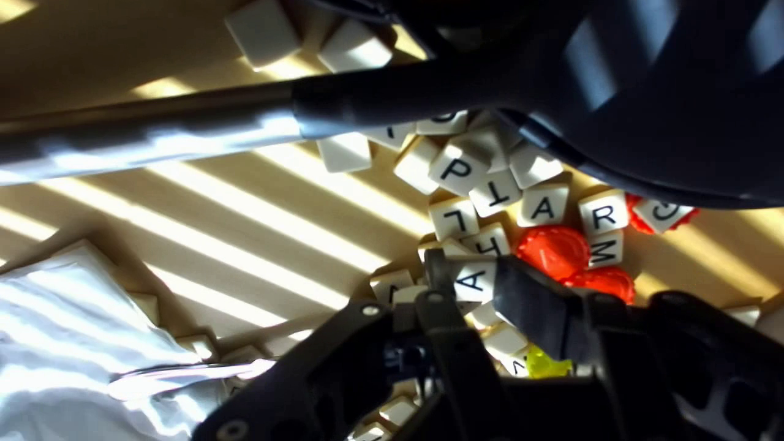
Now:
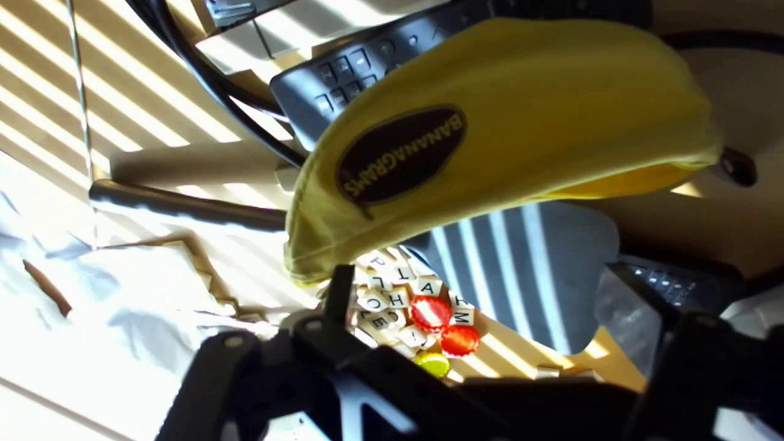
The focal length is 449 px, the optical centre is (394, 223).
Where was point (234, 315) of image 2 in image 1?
[211, 358]
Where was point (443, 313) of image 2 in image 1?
[575, 250]
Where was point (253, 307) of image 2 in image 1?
[243, 336]
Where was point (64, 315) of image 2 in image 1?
out of view
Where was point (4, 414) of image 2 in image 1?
out of view
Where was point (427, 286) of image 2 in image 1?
[543, 206]
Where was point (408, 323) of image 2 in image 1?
hidden
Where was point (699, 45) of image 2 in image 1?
out of view
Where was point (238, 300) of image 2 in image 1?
[213, 330]
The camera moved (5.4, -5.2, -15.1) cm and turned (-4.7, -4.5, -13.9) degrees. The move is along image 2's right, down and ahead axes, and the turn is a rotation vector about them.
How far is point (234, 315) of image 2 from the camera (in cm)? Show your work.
Same point in image 1: (211, 358)
Lens distortion: small
Without the rotation = (211, 358) rotated by (4.7, 4.5, 13.9) degrees = (232, 275)
Disparity in y = 275 − 315 = -40 px
Pixels from centre = 275 − 223 = 52 px
Depth = (focal length × move down − pixels from centre × move ahead) ÷ disparity = (449 × (-5.2) − 52 × (-15.1)) ÷ (-40) = (-2334.8 − (-785.2)) ÷ (-40) = -1549.6 ÷ (-40) = 38.7 cm
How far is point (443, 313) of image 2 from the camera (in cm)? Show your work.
Same point in image 1: (575, 250)
Lens distortion: small
Without the rotation = (575, 250) rotated by (4.7, 4.5, 13.9) degrees = (608, 262)
Disparity in x = 608 − 443 = 165 px
Pixels from centre = 608 − 394 = 214 px
Depth = (focal length × move right − pixels from centre × move ahead) ÷ disparity = (449 × 5.4 − 214 × (-15.1)) ÷ 165 = (2424.6 − (-3231.4)) ÷ 165 = 5656 ÷ 165 = 34.3 cm
